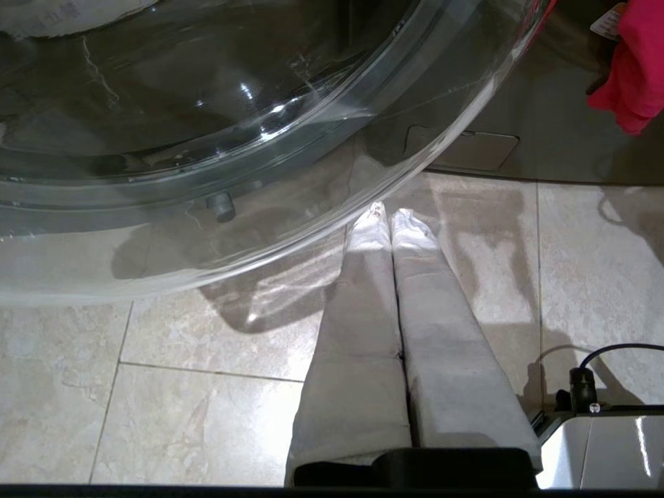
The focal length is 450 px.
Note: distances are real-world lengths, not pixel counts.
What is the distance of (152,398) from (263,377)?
0.181m

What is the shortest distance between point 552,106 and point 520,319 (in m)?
0.343

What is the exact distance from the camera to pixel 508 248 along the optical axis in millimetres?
791

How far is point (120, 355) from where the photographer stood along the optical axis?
755mm

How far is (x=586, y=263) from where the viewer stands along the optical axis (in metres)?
0.779

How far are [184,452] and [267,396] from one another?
0.495 feet

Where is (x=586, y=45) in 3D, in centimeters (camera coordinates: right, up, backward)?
(30.3, 24.3, -53.1)

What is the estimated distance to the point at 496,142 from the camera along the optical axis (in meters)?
0.708

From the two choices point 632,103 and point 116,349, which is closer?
point 632,103

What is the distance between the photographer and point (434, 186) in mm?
832

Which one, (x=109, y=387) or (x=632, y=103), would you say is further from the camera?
(x=109, y=387)

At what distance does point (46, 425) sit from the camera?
0.725 metres

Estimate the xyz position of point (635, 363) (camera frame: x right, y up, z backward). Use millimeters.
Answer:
(499, -189, -724)

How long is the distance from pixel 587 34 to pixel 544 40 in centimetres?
6.9

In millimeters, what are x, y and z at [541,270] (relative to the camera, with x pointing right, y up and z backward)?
(363, -38, -777)

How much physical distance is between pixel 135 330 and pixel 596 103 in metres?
0.772

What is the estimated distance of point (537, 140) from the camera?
69.4 cm

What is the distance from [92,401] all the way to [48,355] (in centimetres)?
11.2

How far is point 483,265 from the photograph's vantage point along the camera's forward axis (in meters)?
0.783

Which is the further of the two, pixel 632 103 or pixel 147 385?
pixel 147 385

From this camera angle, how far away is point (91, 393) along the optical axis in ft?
2.421
